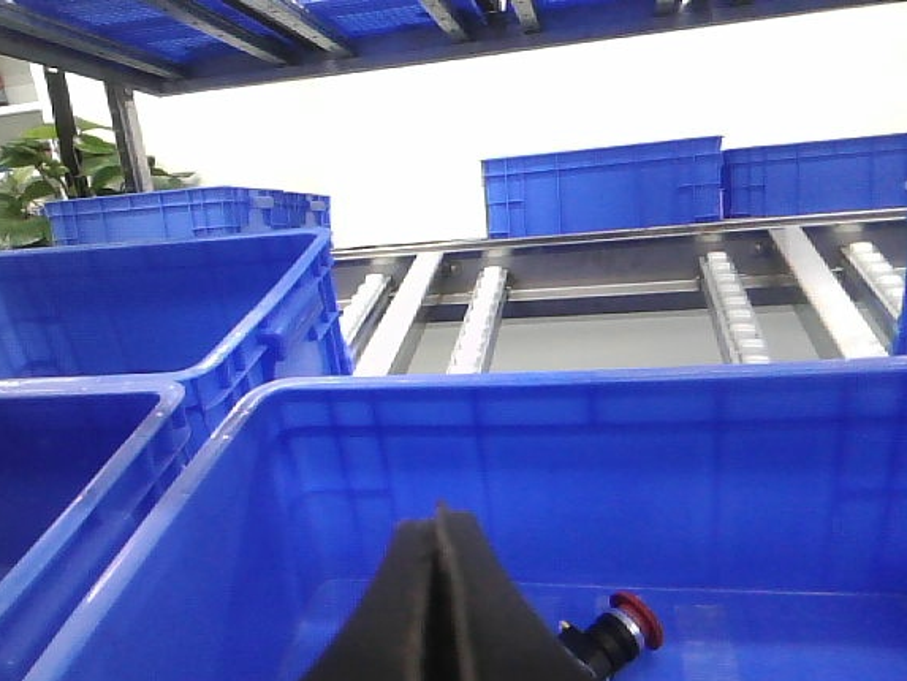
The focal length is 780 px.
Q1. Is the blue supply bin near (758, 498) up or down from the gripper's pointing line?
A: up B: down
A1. B

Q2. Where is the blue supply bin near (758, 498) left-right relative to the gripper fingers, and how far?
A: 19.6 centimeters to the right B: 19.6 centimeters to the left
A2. A

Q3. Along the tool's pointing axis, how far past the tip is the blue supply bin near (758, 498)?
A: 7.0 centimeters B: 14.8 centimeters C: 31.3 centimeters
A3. C

